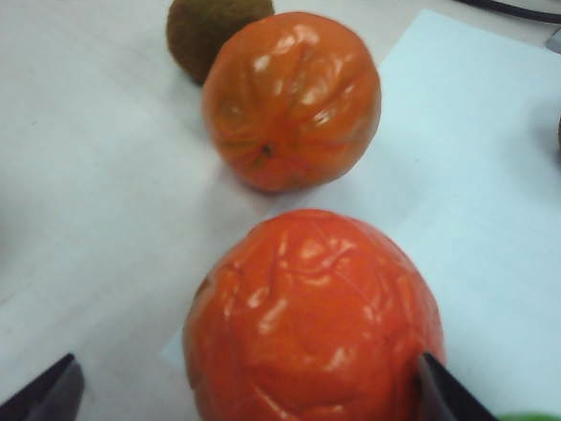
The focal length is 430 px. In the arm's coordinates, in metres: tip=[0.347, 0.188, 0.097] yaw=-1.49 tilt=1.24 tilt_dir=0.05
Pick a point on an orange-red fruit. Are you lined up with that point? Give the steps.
Orange-red fruit: pixel (312, 321)
Spot straight below the gripper: (248, 359)
Offset right in the image ≈ 0.013 m
Offset up in the image ≈ 0.007 m
Image right, in the arm's axes = (cos(yaw), sin(yaw)) = (cos(-1.49), sin(-1.49)) = (0.081, -0.997)
Image up, in the arm's axes = (-sin(yaw), cos(yaw)) = (0.997, 0.081)
Move = offset right × image right + offset up × image up = 0.013 × (0.081, -0.997) + 0.007 × (0.997, 0.081) = (0.008, -0.012) m
Target = tip + move = (0.347, 0.188) + (0.008, -0.012) = (0.355, 0.176) m
Distance to move = √(0.008² + (-0.012)²) = 0.014 m
Lined up (within 0.02 m)? 0.014 < 0.02, so yes
